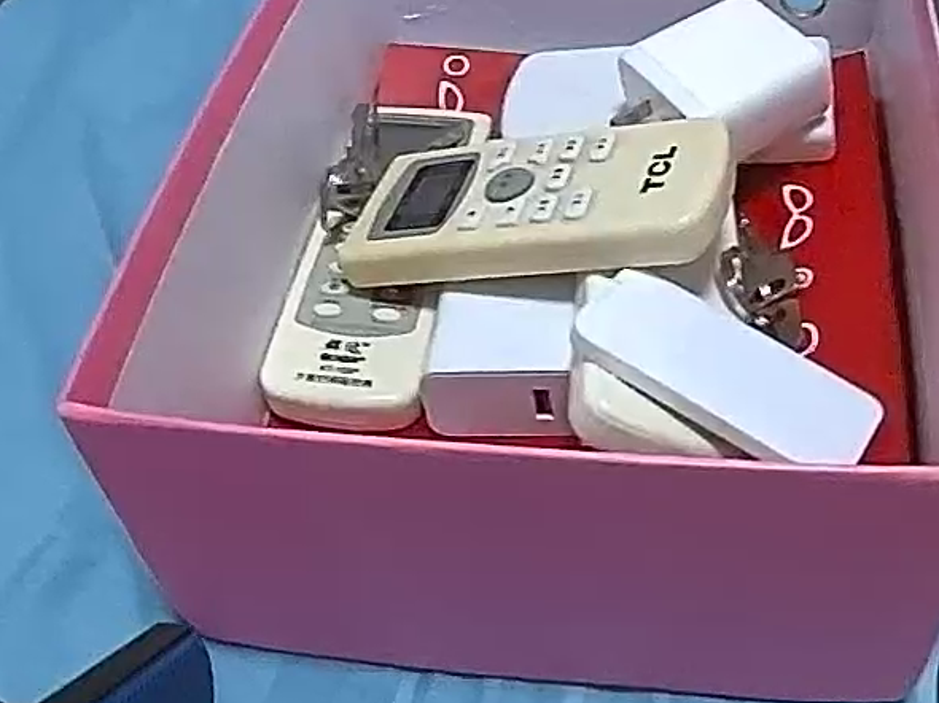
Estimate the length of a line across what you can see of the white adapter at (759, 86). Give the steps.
Real size ~ 6.5 cm
Opposite edges: (657, 32), (827, 122)
Size in pixels = sqrt((827 - 657)**2 + (122 - 32)**2) = 192 px
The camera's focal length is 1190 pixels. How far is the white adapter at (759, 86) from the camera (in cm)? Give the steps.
Distance = focal length * real size / size in pixels = 1190 * 6.5 / 192 = 40.3 cm
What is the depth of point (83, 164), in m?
0.457
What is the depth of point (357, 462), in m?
0.238
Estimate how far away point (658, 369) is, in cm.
30.7
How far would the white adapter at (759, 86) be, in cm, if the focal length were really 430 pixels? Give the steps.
Distance = focal length * real size / size in pixels = 430 * 6.5 / 192 = 14.6 cm
